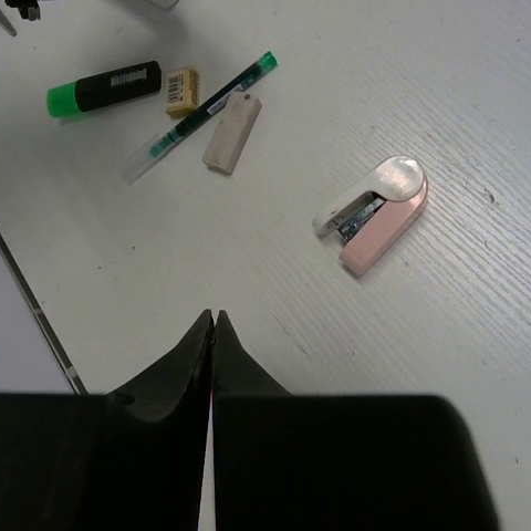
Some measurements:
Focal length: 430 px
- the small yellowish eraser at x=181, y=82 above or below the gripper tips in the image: above
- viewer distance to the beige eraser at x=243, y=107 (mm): 295
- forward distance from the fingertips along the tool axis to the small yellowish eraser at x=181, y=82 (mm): 224
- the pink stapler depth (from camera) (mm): 243
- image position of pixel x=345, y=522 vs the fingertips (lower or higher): lower
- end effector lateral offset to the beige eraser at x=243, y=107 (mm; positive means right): 13
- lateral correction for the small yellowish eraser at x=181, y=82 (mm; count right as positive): -32
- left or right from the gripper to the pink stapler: right
